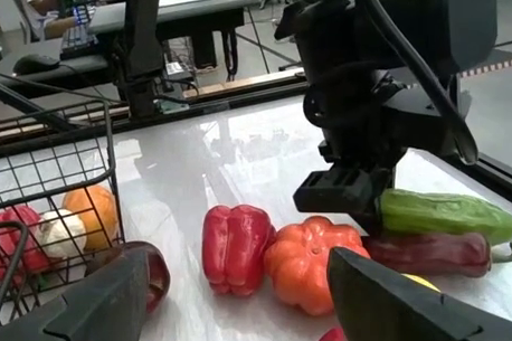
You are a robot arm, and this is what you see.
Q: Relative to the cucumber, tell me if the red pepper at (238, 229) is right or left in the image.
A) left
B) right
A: A) left
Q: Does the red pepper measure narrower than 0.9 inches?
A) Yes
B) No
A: B) No
